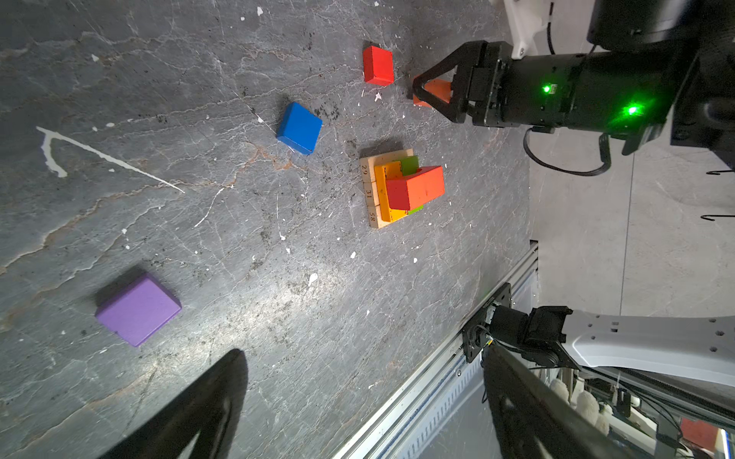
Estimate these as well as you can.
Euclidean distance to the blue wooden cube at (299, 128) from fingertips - 7 inches
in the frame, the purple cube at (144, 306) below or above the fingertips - above
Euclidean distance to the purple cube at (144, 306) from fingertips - 6 inches
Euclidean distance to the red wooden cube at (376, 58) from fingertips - 10 inches
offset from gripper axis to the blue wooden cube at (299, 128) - 2 inches to the left; 2 inches up
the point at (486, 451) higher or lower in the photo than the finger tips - lower
